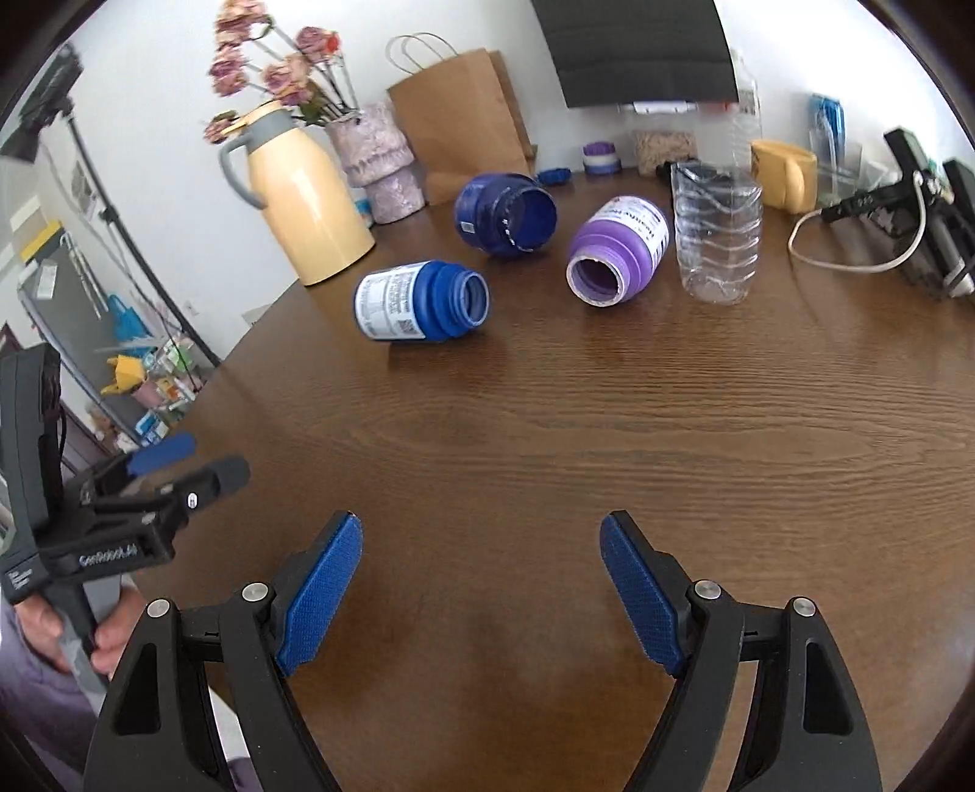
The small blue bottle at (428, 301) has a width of 5.7 cm.
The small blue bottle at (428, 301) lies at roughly 24.9 cm from the camera.
